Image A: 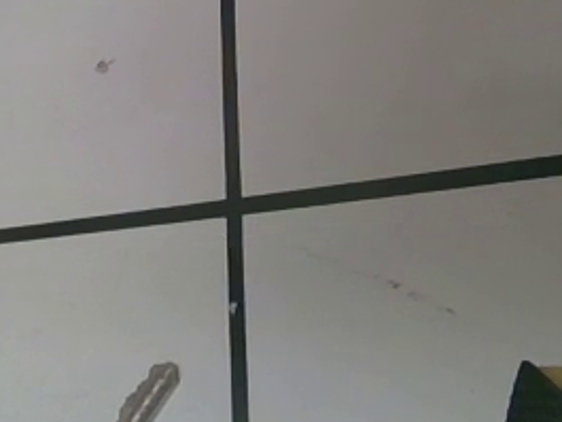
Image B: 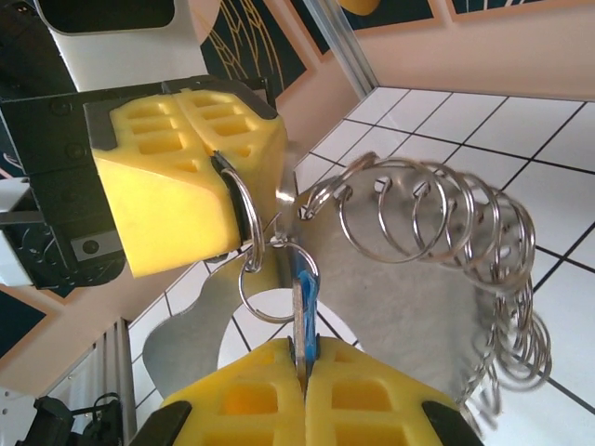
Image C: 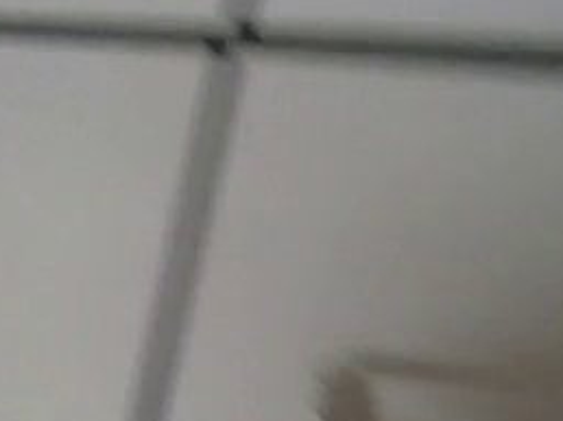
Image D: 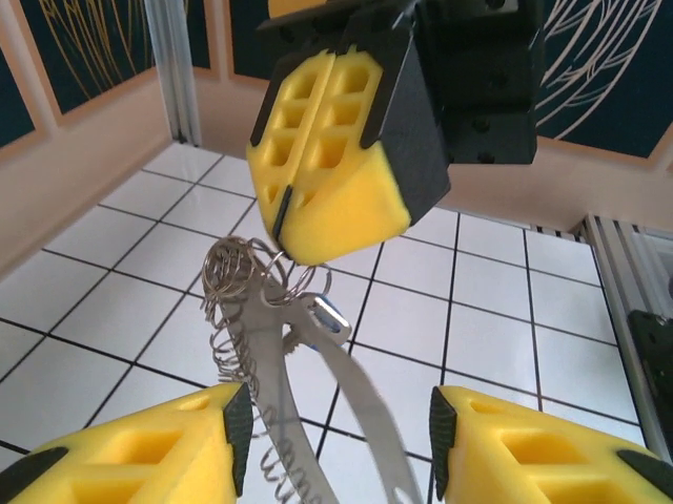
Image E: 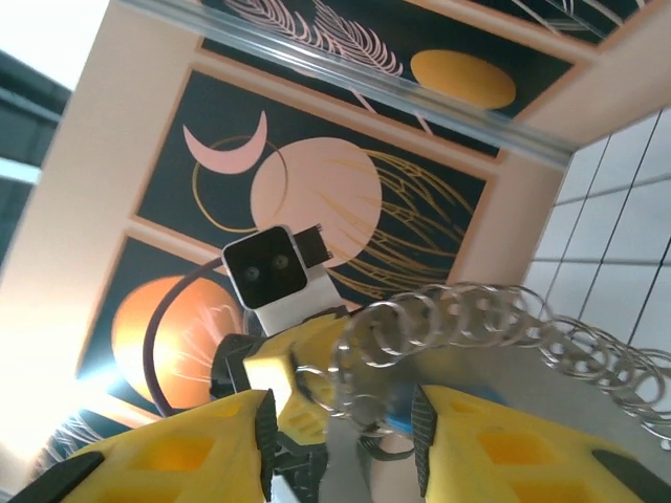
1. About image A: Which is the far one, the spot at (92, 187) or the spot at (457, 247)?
The spot at (92, 187) is further away.
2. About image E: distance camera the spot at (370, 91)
The depth is 77.4 cm.
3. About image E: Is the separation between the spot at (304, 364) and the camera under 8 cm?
no
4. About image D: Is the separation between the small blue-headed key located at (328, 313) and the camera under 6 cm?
no
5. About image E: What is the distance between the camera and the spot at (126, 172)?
80.3 cm from the camera.
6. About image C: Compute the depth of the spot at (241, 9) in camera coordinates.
It's about 14.7 cm away.
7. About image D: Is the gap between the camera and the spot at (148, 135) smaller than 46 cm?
no
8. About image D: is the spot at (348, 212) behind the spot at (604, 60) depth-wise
no
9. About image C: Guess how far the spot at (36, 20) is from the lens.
Close to 16.8 cm.
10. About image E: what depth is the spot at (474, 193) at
The camera is 77.7 cm from the spot at (474, 193).
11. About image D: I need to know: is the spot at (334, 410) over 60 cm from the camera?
no
